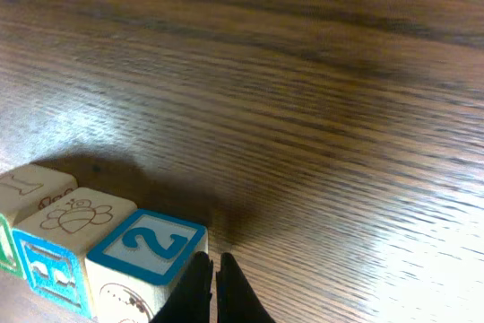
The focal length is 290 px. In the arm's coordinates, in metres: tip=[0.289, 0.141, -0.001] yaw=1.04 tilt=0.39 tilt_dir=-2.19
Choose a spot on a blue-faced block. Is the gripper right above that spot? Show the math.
Blue-faced block: at (56, 236)
Where the gripper would land: (222, 249)
Offset right in the image ≈ -0.046 m
Offset up in the image ≈ 0.011 m
Image right, in the arm's axes = (cos(yaw), sin(yaw)) = (cos(1.04), sin(1.04)) = (0.506, 0.862)
Image up, in the arm's axes = (-sin(yaw), cos(yaw)) = (-0.862, 0.506)
Move = offset right · image right + offset up · image up = -0.046 · (0.506, 0.862) + 0.011 · (-0.862, 0.506) = (-0.033, -0.034) m
New position = tip + move = (0.289, 0.141) + (-0.033, -0.034) = (0.256, 0.107) m
Length of the move = √((-0.033)² + (-0.034)²) = 0.047 m
Lined up (within 0.02 m)? 0.047 ≥ 0.02, so no
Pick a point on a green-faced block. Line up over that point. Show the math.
Green-faced block: at (4, 198)
Where the gripper would land: (222, 249)
Offset right in the image ≈ -0.076 m
Offset up in the image ≈ 0.015 m
Image right, in the arm's axes = (cos(yaw), sin(yaw)) = (cos(1.04), sin(1.04)) = (0.506, 0.862)
Image up, in the arm's axes = (-sin(yaw), cos(yaw)) = (-0.862, 0.506)
Move = offset right · image right + offset up · image up = -0.076 · (0.506, 0.862) + 0.015 · (-0.862, 0.506) = (-0.051, -0.058) m
New position = tip + move = (0.289, 0.141) + (-0.051, -0.058) = (0.238, 0.083) m
Length of the move = √((-0.051)² + (-0.058)²) = 0.077 m
Lined up before moving (within 0.02 m)? 0.077 ≥ 0.02, so no
